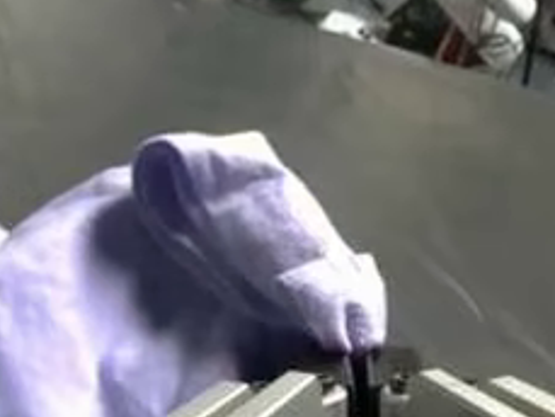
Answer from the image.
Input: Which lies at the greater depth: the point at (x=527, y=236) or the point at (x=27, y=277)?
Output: point at (x=527, y=236)
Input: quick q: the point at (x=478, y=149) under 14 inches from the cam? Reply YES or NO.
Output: NO.
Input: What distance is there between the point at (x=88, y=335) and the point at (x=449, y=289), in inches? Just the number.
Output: 10.6
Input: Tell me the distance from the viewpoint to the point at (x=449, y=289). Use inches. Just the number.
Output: 18.3
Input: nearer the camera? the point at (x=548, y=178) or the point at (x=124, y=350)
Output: point at (x=124, y=350)
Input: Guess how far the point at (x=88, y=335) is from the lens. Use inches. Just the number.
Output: 9.9
